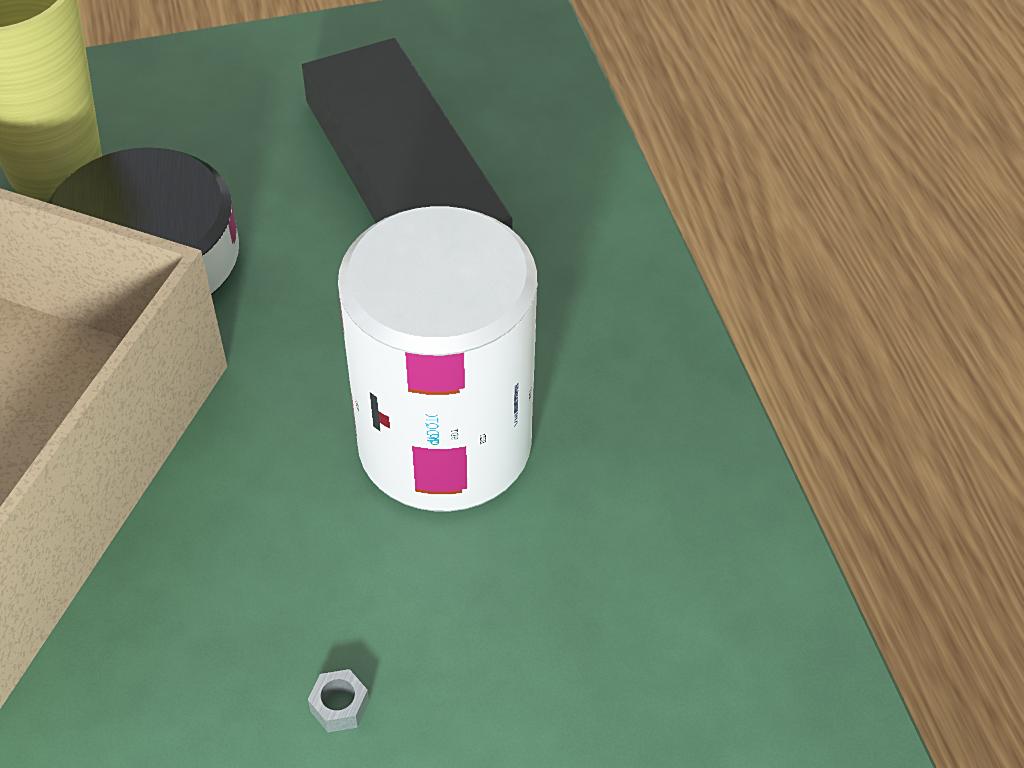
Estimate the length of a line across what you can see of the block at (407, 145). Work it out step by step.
Actual size ≈ 5.5 cm
Opposite edges: (353, 181), (447, 120)
Apparent size = √((447 - 353)² + (181 - 120)²) = 112 px
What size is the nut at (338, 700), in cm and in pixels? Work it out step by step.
Actual size ≈ 2.2 cm
Opposite edges: (309, 705), (367, 696)
Apparent size = √((367 - 309)² + (705 - 696)²) = 59 px
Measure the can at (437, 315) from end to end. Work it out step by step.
Actual size ≈ 12.5 cm
Opposite edges: (437, 207), (437, 510)
Apparent size = 510 - 207 = 303 px
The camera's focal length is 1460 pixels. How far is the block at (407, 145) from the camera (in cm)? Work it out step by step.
Distance = focal length × actual size / apparent size = 1460 × 5.5 / 112 = 71.7 cm
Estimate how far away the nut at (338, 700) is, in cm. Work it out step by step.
Distance = focal length × actual size / apparent size = 1460 × 2.2 / 59 = 54.4 cm
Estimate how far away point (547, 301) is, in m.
0.677
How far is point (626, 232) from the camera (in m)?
0.705
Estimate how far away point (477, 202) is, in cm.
67.9
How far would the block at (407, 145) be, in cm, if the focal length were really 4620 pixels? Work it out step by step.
Distance = focal length × actual size / apparent size = 4620 × 5.5 / 112 = 226.9 cm
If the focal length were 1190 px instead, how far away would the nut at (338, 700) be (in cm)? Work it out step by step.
Distance = focal length × actual size / apparent size = 1190 × 2.2 / 59 = 44.4 cm
